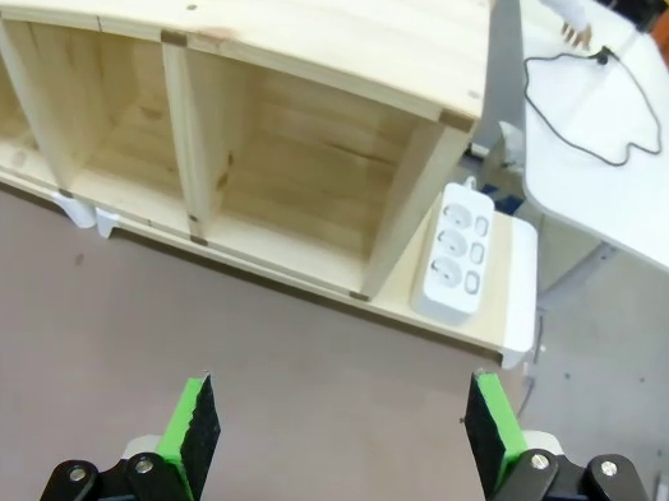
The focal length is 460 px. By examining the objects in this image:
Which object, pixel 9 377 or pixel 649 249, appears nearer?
pixel 9 377

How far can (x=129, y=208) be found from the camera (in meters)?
0.50

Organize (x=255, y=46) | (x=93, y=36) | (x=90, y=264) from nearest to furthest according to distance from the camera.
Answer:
(x=255, y=46), (x=93, y=36), (x=90, y=264)

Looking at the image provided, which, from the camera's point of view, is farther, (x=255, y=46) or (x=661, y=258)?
(x=661, y=258)

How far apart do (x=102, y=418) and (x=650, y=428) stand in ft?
6.40

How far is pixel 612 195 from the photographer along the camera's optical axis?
0.80 meters

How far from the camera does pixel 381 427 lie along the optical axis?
495 millimetres

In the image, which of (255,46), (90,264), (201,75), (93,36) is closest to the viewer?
(255,46)

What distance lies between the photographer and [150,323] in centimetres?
50.6

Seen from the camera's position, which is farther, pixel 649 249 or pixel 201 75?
pixel 649 249

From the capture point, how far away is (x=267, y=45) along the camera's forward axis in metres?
0.27

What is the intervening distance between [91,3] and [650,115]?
1295mm

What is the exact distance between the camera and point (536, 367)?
1.55m

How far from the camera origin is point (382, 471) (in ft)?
1.54

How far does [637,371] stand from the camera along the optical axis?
1615 mm

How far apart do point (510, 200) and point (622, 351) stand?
0.81m

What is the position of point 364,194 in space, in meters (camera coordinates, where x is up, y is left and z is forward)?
(0.069, -0.037, 0.563)

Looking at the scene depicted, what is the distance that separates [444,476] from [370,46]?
44.8 cm

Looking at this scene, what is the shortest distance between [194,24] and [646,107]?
1.25 metres

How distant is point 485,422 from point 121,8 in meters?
0.33

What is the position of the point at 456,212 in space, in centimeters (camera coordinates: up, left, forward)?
(4.8, -15.0, 55.8)

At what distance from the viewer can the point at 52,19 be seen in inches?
10.85

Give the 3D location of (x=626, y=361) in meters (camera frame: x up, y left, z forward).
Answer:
(-0.456, -1.218, 1.628)
